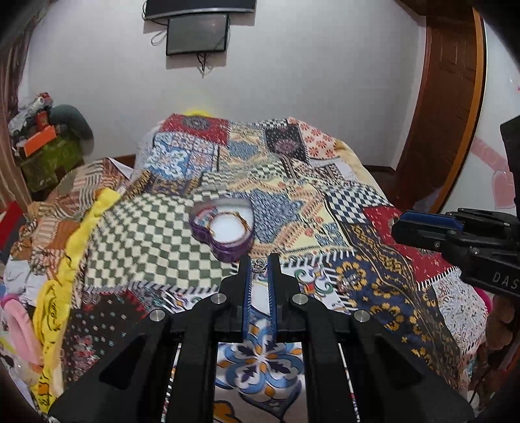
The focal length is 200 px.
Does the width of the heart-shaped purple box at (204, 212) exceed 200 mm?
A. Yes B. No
B
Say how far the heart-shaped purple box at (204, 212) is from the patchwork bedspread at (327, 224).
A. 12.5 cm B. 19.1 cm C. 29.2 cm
B
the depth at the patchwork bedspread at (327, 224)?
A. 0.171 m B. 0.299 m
B
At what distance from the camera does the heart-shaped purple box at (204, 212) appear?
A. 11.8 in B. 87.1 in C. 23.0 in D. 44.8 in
A
